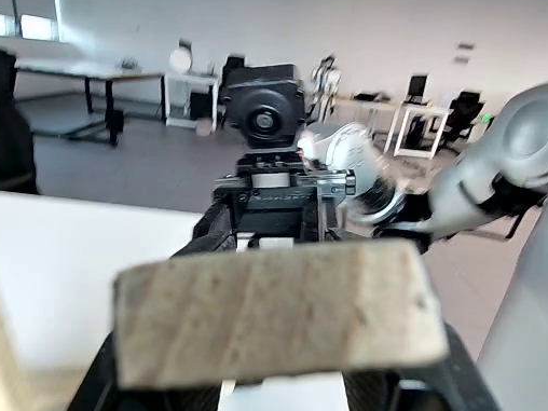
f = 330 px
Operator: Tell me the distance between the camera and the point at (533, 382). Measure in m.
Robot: ~0.190 m
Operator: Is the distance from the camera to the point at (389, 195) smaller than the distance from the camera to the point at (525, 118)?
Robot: no
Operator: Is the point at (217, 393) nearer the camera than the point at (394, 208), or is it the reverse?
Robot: the point at (217, 393)
